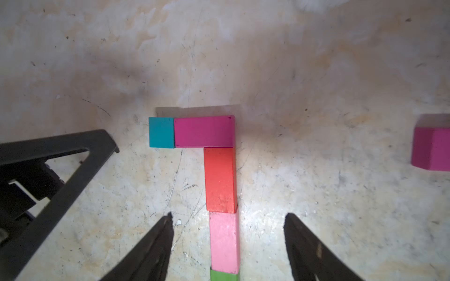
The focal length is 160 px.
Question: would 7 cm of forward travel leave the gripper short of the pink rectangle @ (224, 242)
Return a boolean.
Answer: false

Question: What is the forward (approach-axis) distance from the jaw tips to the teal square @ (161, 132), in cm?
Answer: Ignoring sideways offset, the teal square @ (161, 132) is ahead of the fingertips along the gripper's pointing direction by 9.2 cm.

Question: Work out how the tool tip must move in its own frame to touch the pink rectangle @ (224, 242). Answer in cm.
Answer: Measured from the fingertips in the end effector's frame, the pink rectangle @ (224, 242) lies 0.2 cm to the left, 7.8 cm down and 4.1 cm forward.

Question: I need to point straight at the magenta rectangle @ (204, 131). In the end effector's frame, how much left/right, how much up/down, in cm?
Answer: The sideways and vertical offset from the gripper's axis to the magenta rectangle @ (204, 131) is 2.3 cm to the left and 2.3 cm up.

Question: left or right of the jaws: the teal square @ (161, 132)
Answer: To center on the teal square @ (161, 132), the arm must translate left.

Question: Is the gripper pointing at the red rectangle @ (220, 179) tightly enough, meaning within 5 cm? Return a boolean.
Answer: true

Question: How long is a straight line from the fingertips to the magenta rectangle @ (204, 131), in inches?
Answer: The Euclidean distance from the gripper fingertips to the magenta rectangle @ (204, 131) is 3.5 in.

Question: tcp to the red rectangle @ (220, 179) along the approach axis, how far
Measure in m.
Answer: Ignoring sideways offset, the red rectangle @ (220, 179) is ahead of the fingertips along the gripper's pointing direction by 0.064 m.

